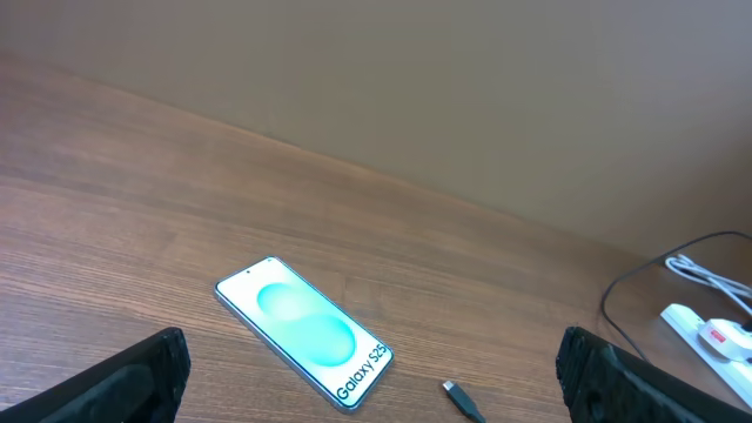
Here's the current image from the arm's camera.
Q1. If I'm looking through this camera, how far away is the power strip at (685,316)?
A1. The depth is 56.0 centimeters.

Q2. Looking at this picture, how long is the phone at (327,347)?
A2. Probably 14.7 centimeters.

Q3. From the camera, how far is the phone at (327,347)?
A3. Roughly 30.2 centimeters from the viewpoint.

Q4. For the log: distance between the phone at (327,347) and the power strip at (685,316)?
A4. Somewhere around 56.4 centimeters.

